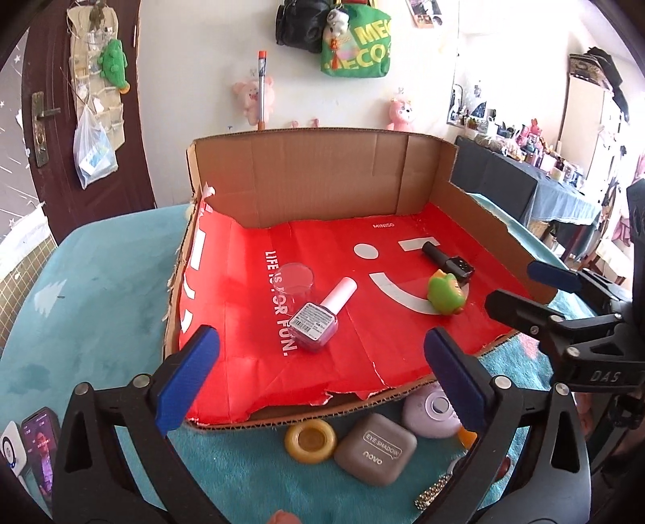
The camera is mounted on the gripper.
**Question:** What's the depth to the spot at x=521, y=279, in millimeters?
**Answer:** Roughly 228 millimeters.

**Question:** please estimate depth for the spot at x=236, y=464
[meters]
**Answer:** Roughly 0.122 meters.

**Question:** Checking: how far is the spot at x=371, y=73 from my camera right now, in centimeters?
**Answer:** Roughly 89.6 centimeters.

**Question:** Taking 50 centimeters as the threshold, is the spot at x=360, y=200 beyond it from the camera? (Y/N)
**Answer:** N.

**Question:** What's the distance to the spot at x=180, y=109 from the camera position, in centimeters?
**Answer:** Roughly 96.6 centimeters.

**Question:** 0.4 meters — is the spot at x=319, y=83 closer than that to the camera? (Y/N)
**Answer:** N.

